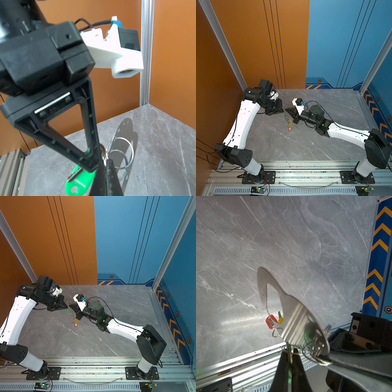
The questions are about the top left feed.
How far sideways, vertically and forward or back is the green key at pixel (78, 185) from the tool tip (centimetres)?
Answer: left by 2.4, down by 2.8 and forward by 0.1
